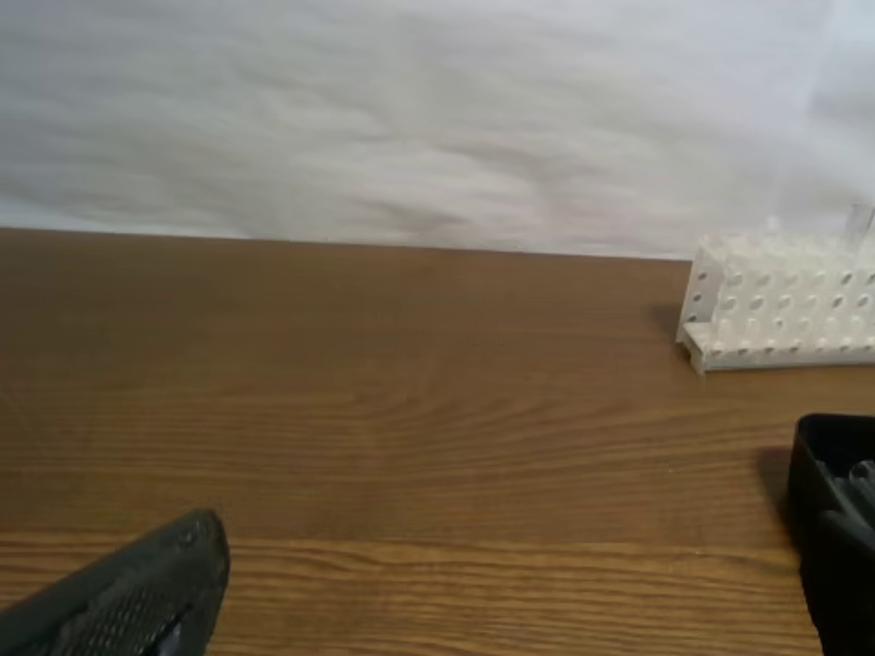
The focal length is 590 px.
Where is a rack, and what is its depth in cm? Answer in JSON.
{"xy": [813, 310], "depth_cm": 44.4}
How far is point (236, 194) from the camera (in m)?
0.610
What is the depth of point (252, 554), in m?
0.297
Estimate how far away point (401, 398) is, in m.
0.413
